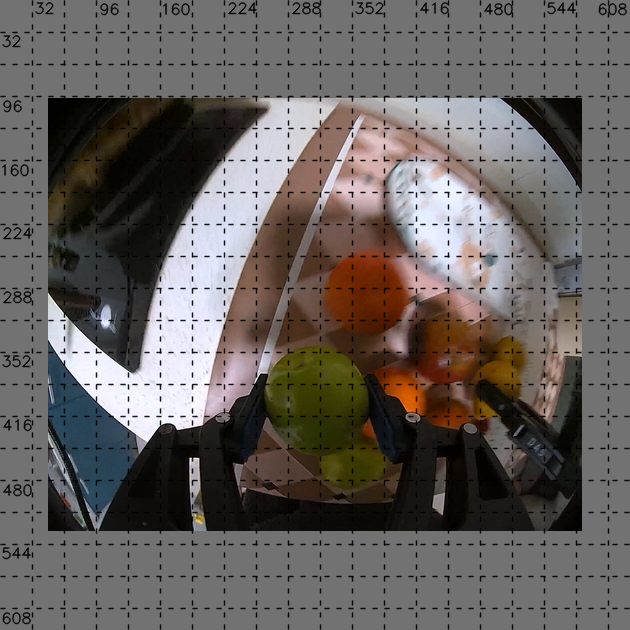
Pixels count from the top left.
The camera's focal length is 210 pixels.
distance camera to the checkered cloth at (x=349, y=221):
17.6 cm.
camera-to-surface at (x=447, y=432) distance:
6.5 cm.
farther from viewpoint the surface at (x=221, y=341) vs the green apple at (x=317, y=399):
The surface at (x=221, y=341).
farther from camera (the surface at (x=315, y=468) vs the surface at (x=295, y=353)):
The surface at (x=315, y=468).
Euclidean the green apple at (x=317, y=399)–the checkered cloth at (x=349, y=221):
16.3 cm.
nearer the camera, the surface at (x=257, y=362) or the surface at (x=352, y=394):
The surface at (x=352, y=394).
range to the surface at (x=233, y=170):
16.4 cm.
